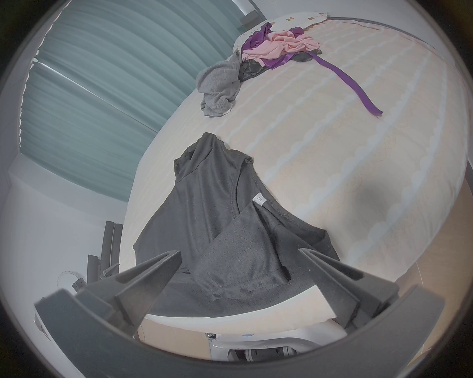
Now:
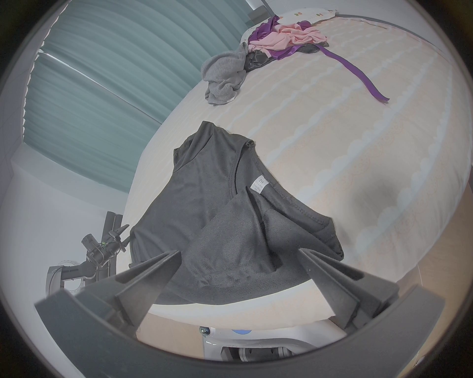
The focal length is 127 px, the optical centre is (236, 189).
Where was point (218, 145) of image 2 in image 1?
[218, 159]
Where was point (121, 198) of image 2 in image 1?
[121, 207]
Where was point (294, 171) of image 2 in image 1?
[291, 189]
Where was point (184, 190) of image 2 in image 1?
[186, 205]
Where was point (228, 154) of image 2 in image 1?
[228, 169]
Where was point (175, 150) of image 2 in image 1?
[175, 160]
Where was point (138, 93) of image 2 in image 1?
[134, 101]
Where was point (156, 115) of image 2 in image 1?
[152, 124]
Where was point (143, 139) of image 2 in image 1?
[140, 148]
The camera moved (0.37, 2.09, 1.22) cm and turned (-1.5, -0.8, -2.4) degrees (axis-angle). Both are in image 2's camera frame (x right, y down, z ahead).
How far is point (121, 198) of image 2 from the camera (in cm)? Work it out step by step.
Same point in image 1: (121, 207)
Lens distortion: too large to triangulate
Depth by eye ≈ 195.6 cm
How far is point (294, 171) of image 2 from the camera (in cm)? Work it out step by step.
Same point in image 1: (291, 189)
Lens distortion: small
Without the rotation = (291, 189) rotated by (1.5, 0.8, 2.4) degrees = (293, 188)
Disparity in y = 188 - 171 = 17 px
Pixels from centre = 188 - 189 = -1 px
Depth = (focal length · move down - pixels from centre · move ahead) / disparity = (127 · 2.09 - (-1) · 1.22) / 17 = (265.43 - (-1.22)) / 17 = 266.65 / 17 = 15.7 cm
